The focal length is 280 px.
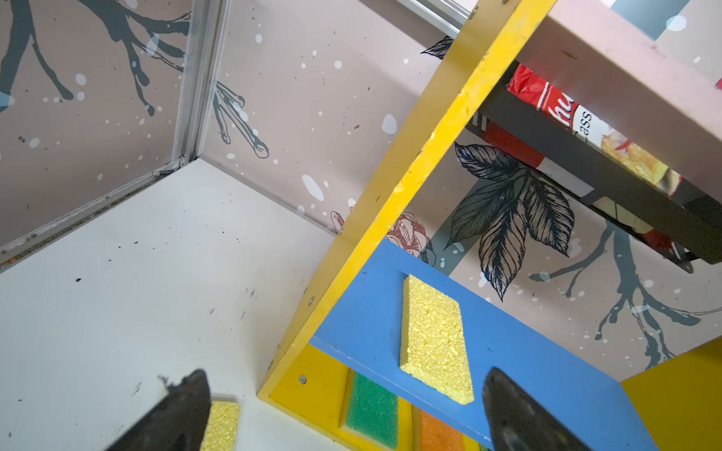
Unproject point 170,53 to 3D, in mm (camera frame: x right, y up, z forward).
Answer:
(-313, 263, 438)

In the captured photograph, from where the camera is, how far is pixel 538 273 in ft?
2.114

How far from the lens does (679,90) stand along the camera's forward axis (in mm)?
136

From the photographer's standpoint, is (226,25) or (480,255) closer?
(226,25)

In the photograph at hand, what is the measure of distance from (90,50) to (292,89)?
285 mm

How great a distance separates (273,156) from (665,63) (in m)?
0.562

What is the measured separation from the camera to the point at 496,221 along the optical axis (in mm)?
600

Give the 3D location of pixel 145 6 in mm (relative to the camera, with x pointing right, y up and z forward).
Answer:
(-293, 278, 359)

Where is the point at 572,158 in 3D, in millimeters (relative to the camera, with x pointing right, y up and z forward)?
(257, 77, 359)

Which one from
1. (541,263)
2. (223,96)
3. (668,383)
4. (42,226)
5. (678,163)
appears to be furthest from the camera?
(541,263)

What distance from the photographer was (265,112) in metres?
0.546

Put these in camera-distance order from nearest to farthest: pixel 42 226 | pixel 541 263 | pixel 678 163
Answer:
pixel 678 163 < pixel 42 226 < pixel 541 263

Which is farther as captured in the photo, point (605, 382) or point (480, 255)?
point (480, 255)

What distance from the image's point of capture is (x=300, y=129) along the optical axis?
21.86 inches

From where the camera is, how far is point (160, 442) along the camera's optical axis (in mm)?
68

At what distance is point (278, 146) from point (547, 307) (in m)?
0.693

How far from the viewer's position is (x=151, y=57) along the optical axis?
1.340 feet

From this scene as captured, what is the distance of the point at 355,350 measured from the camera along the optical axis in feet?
0.881

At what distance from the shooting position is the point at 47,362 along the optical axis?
0.837 feet

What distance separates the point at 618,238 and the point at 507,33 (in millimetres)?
635

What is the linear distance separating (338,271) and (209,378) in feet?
0.743

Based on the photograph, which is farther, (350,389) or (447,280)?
(447,280)

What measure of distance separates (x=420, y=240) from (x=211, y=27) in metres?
0.553
